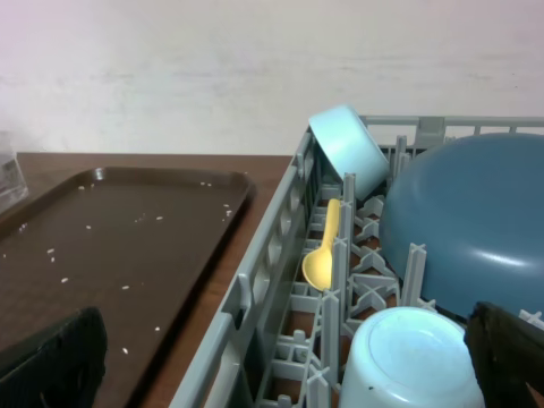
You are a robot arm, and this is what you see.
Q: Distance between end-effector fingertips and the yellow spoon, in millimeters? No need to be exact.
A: 244
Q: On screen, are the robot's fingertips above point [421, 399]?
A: yes
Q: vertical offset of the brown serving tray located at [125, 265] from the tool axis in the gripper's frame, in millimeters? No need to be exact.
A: 155 down
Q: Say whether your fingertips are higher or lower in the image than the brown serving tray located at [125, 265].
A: lower
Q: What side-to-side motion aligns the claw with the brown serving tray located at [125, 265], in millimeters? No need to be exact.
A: 167 to the left
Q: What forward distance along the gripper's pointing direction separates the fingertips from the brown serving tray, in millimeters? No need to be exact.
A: 257
